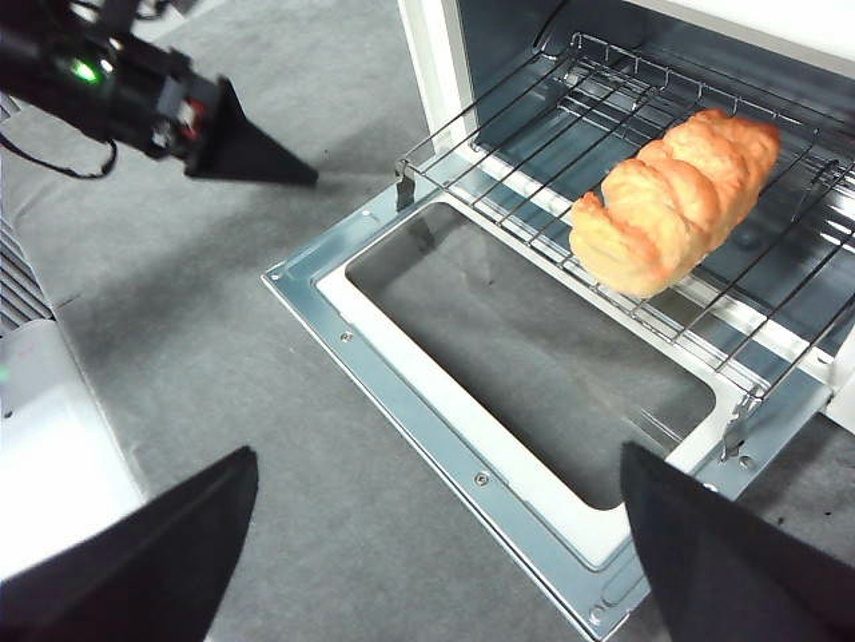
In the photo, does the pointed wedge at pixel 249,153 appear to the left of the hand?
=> Yes.
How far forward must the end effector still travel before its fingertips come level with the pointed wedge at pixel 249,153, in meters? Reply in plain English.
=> In the pointing direction, the distance still to close between the jaws and the pointed wedge at pixel 249,153 is 0.291 m.
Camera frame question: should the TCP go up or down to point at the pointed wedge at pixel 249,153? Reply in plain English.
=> Seen from the hand camera, aiming at the pointed wedge at pixel 249,153 calls for a shift up.
